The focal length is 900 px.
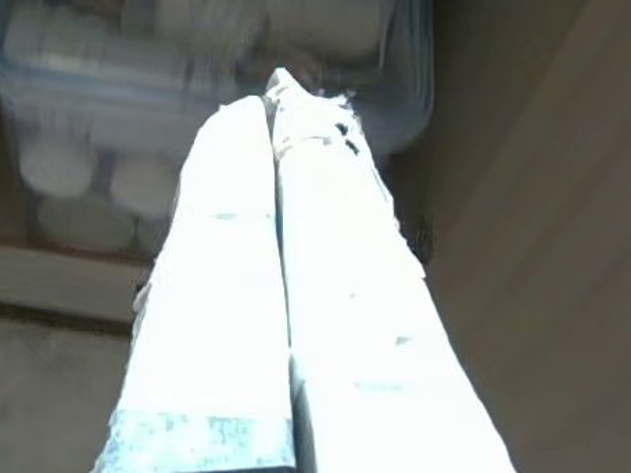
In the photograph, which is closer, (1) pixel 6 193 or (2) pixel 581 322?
(2) pixel 581 322

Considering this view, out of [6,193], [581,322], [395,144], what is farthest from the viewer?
[6,193]

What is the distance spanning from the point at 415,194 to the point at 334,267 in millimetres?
597

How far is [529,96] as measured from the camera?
510 millimetres

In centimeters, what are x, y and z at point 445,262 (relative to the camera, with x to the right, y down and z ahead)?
(8.5, 1.7, 61.3)

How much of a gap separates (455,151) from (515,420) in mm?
190

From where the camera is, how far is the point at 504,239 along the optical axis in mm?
529

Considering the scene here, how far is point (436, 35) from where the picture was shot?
2.224ft

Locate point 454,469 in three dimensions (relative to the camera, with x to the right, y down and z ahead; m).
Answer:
(0.011, 0.019, 0.078)

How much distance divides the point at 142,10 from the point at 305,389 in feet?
1.887

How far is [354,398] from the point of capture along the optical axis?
0.272ft

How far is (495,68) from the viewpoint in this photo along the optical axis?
22.07 inches

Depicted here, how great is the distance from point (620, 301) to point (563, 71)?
0.412ft

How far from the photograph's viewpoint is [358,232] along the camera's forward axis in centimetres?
10.3

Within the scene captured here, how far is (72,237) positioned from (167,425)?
0.666 meters

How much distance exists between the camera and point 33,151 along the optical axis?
2.083 feet

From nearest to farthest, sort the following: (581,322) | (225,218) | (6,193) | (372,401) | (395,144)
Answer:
(372,401)
(225,218)
(581,322)
(395,144)
(6,193)

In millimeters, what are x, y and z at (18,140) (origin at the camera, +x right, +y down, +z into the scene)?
(-214, -68, 625)

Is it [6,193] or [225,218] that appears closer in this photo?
[225,218]

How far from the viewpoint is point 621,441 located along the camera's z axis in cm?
40.7

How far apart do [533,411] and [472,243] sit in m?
0.121

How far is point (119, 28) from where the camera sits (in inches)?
23.46

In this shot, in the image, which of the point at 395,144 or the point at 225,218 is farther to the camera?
the point at 395,144
